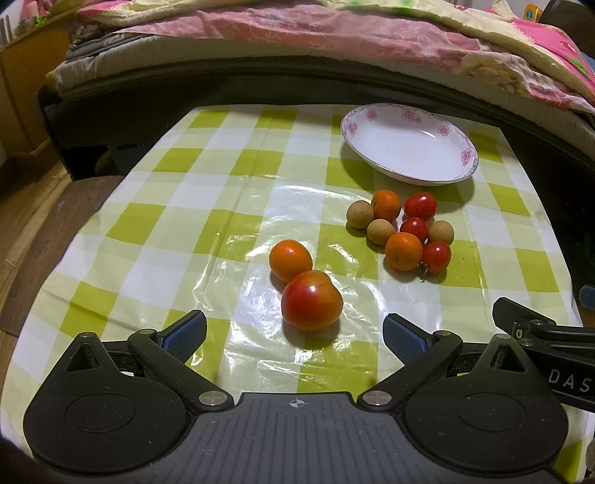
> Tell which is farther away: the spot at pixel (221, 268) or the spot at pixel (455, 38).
spot at pixel (455, 38)
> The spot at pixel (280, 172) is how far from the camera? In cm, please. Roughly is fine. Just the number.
31
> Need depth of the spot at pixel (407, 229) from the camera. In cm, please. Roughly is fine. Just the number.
24
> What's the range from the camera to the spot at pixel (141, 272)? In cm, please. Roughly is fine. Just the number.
23
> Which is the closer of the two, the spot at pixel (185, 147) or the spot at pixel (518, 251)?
spot at pixel (518, 251)
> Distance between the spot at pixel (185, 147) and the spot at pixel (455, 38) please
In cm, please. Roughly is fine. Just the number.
44
